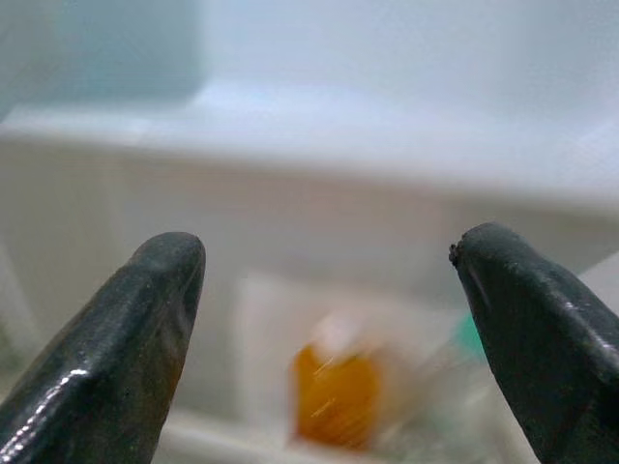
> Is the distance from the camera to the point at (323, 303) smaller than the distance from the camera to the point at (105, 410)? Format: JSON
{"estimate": false}
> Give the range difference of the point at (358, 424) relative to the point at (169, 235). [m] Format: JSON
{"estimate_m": 0.193}
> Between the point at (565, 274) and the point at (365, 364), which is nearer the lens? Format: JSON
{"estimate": "point at (565, 274)"}
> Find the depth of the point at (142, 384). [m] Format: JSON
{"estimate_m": 0.064}
